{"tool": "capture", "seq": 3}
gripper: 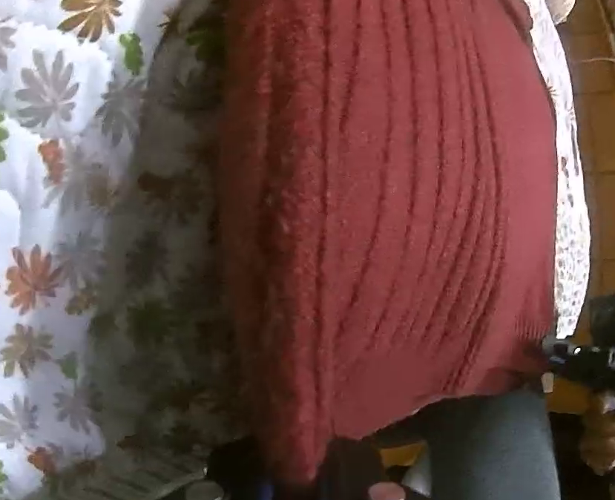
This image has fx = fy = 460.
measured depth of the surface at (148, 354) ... 104 mm
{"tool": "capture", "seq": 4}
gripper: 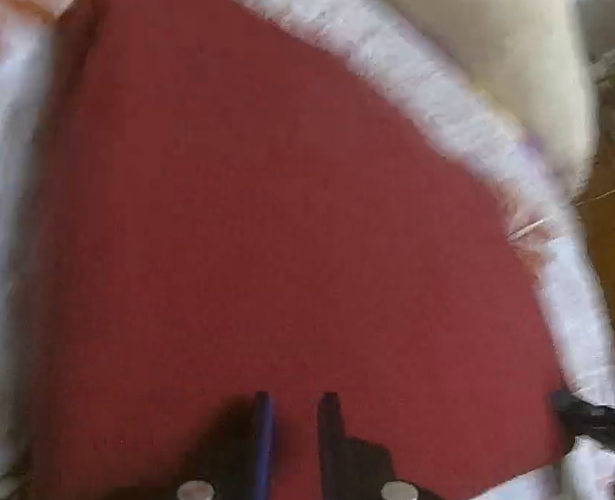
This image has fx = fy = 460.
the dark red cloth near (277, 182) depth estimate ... 223 mm
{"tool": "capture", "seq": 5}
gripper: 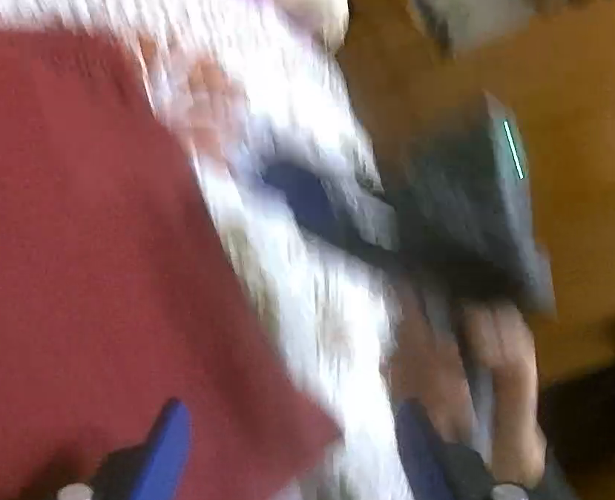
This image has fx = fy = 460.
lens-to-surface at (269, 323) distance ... 304 mm
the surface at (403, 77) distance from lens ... 1693 mm
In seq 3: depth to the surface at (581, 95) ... 1735 mm
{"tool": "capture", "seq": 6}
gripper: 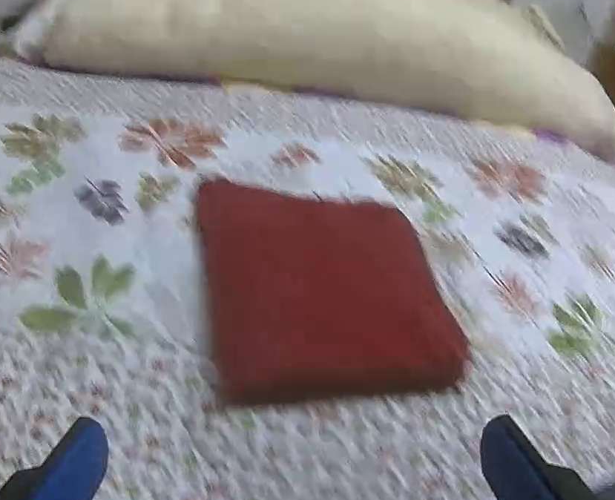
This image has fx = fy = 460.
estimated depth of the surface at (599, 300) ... 582 mm
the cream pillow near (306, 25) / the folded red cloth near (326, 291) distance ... 646 mm
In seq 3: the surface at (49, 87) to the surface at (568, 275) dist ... 639 mm
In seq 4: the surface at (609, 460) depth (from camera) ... 596 mm
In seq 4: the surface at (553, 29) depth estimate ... 607 mm
